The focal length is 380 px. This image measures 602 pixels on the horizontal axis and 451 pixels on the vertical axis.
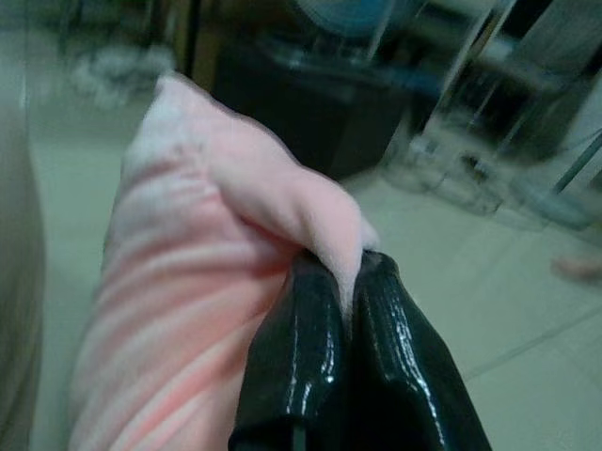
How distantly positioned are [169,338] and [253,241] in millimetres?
37

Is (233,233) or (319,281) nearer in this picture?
(319,281)

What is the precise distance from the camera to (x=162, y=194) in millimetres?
144

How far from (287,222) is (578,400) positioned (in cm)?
103.7

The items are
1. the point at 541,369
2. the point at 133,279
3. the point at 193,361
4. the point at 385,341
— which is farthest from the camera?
the point at 541,369

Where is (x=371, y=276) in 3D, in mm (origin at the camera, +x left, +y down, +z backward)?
(-13, 10, -74)

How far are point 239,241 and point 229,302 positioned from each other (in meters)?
0.019

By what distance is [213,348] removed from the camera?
4.05 inches

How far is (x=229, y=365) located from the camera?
97mm

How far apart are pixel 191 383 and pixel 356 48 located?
3.917ft

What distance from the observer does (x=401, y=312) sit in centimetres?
6.6

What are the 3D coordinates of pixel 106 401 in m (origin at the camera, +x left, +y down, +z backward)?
(0.055, 0.049, -0.108)

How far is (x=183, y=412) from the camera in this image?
0.300 ft

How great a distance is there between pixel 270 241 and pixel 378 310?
0.174ft

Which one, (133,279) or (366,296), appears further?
(133,279)

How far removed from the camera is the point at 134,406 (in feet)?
0.330

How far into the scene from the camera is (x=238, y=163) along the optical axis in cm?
14.2

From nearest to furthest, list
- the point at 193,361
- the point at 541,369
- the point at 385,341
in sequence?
the point at 385,341 → the point at 193,361 → the point at 541,369

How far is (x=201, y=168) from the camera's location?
0.478 ft

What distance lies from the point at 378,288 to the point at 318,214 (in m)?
0.027

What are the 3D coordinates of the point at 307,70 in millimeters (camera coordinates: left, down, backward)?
(-10, -388, -961)

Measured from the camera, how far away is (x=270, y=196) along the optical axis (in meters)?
0.110

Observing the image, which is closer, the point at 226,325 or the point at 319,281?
the point at 319,281
